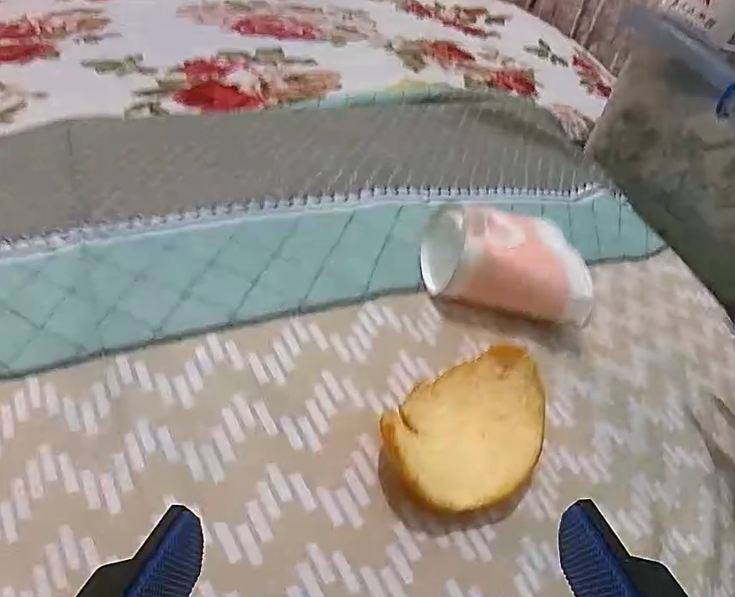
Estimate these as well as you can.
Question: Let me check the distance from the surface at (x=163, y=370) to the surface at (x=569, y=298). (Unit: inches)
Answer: 8.1 in.

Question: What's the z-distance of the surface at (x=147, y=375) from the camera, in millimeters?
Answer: 205 mm.

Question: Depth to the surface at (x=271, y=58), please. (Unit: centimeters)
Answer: 66.4 cm.

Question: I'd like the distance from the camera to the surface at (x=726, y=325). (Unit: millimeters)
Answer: 381 mm.

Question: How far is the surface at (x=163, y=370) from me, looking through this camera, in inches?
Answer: 8.2 in.

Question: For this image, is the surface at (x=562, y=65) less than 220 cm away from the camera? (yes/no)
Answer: Yes.

